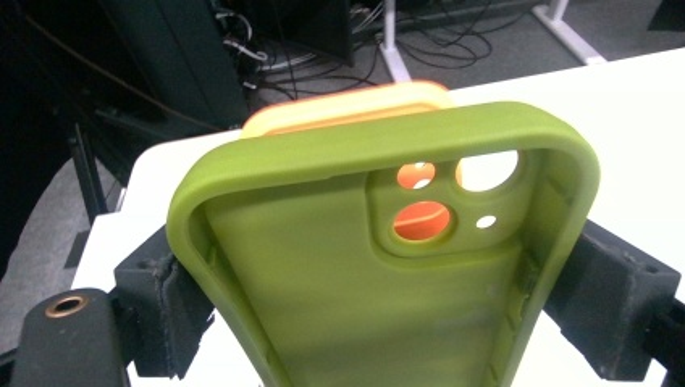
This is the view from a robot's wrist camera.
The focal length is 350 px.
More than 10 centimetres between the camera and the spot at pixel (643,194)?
Yes.

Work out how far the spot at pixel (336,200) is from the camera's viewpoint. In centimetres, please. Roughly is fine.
7

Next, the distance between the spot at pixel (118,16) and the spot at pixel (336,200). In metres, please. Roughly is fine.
1.17

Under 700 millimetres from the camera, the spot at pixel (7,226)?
No.

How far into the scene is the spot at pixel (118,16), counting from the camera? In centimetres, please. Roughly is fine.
95

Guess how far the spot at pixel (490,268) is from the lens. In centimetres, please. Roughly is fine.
9

